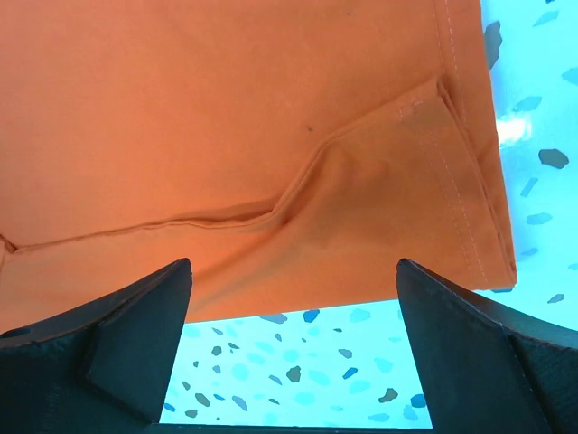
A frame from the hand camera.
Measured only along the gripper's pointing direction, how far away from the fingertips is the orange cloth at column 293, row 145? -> I'd say 79 mm.
